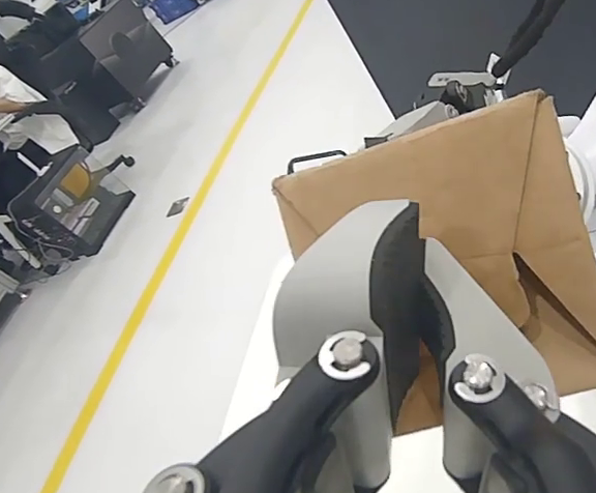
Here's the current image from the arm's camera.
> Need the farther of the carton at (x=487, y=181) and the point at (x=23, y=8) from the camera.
point at (x=23, y=8)
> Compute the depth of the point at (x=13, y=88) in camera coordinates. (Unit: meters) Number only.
3.065
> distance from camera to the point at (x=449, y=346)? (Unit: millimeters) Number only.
100
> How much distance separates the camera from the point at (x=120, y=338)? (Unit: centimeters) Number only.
230.0
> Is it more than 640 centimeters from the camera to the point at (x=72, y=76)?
No.
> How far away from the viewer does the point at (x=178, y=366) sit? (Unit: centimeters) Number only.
194.1
